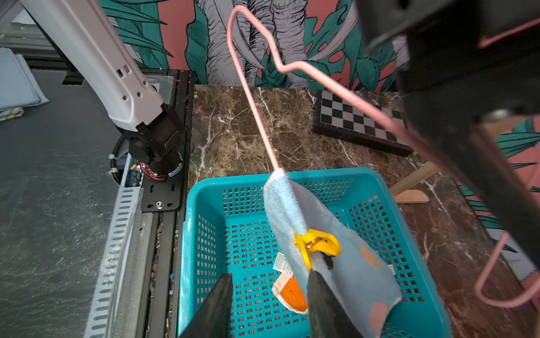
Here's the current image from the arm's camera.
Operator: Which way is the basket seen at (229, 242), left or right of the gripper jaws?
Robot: left
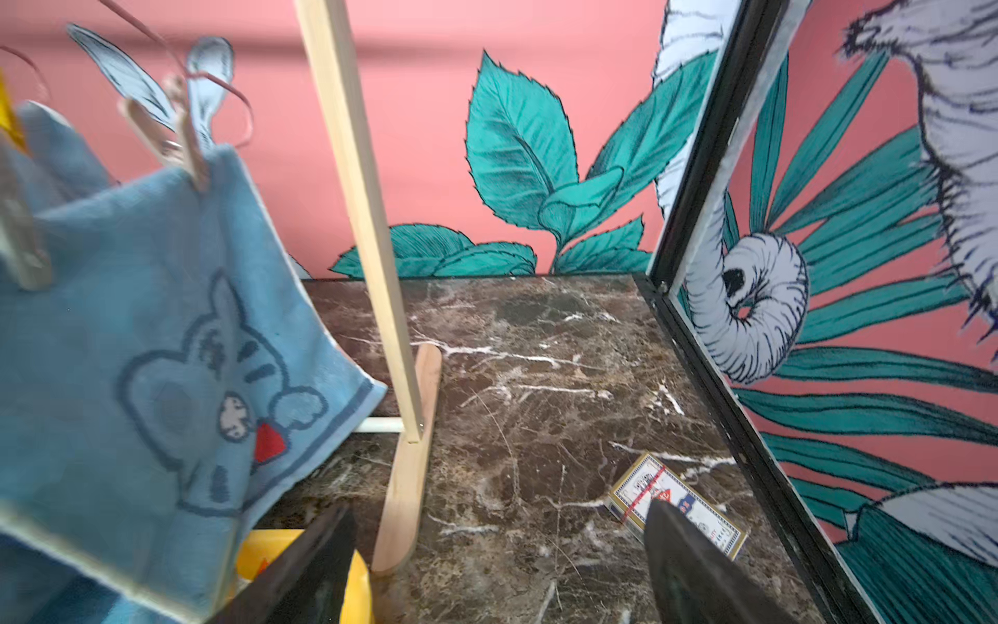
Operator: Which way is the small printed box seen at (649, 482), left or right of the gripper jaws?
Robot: right
